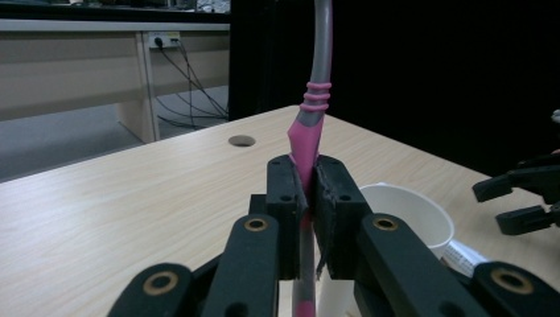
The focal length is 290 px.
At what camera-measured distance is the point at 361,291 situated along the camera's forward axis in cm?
7.4

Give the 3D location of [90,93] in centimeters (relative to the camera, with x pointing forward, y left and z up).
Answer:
(137.3, 91.6, 31.7)

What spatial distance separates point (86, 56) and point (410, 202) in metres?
1.533

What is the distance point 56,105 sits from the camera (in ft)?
4.255

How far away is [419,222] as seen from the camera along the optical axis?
0.244m

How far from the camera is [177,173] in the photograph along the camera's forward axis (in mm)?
412

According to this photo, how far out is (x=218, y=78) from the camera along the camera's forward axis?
183.3cm

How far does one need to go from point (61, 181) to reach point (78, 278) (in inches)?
6.93

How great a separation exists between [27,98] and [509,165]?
5.870 feet

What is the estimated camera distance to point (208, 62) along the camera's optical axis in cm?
173.3

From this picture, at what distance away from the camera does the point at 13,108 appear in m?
1.205

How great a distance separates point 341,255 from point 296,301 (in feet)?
0.116

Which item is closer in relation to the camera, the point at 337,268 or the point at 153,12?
the point at 337,268

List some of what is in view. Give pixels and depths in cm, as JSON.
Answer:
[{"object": "pink handle", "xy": [304, 141], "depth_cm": 10.3}]

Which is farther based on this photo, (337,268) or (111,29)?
(111,29)

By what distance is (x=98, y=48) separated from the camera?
4.313ft

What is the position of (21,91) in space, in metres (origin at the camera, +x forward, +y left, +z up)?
(1.198, 1.088, 0.282)

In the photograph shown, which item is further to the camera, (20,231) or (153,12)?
(153,12)
